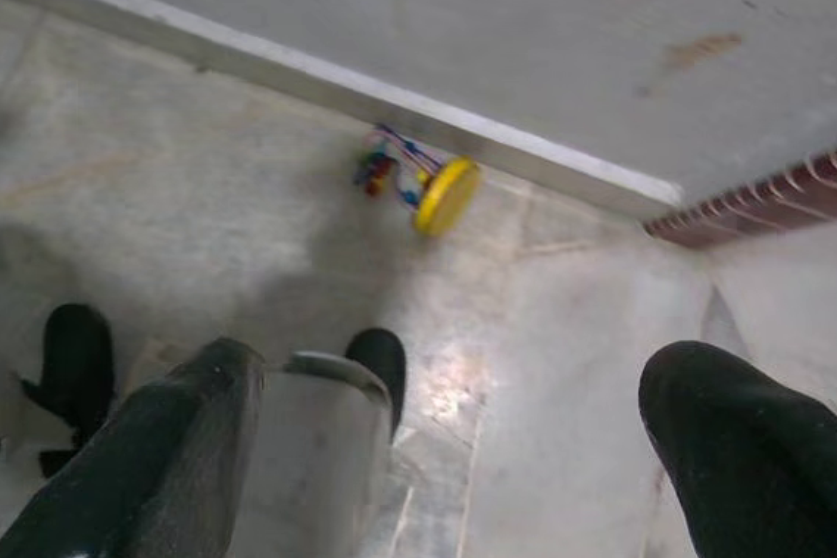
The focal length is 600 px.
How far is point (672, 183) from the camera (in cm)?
53.2
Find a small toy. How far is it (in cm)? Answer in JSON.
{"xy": [437, 189], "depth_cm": 54.1}
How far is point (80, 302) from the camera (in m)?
0.642
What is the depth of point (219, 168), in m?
0.632
